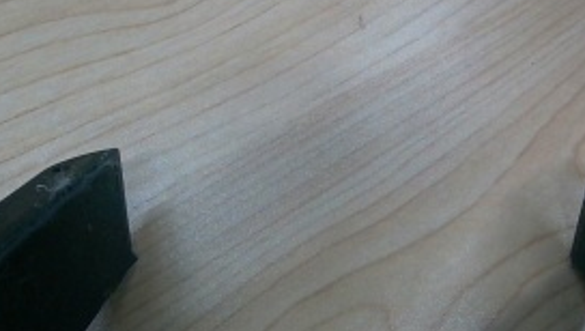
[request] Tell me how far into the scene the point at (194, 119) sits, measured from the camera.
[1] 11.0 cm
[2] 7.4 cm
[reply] [1] 11.0 cm
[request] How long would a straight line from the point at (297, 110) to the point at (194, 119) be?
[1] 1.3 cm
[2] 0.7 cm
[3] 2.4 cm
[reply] [3] 2.4 cm
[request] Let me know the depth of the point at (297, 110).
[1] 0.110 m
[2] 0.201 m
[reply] [1] 0.110 m
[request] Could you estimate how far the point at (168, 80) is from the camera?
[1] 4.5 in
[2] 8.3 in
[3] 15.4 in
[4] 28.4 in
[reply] [1] 4.5 in
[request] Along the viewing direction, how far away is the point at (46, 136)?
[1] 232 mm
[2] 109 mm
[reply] [2] 109 mm
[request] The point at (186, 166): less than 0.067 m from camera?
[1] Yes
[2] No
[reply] [2] No
